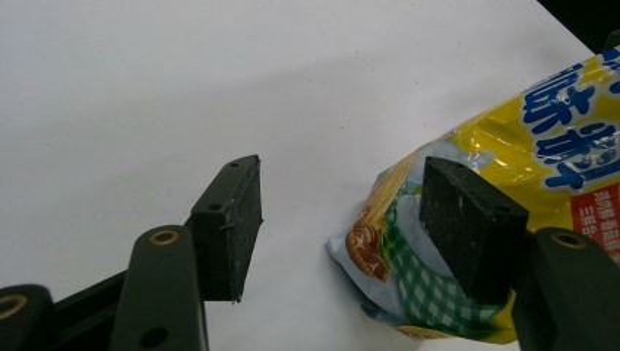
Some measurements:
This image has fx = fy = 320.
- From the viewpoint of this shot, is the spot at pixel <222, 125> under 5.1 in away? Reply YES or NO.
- NO
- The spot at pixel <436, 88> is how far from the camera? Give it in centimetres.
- 30.2 cm
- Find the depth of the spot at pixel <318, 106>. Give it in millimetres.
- 237 mm
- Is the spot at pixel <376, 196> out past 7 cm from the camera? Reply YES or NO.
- YES
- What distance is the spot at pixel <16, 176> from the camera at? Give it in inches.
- 5.8 in
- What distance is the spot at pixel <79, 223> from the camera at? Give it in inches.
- 5.8 in
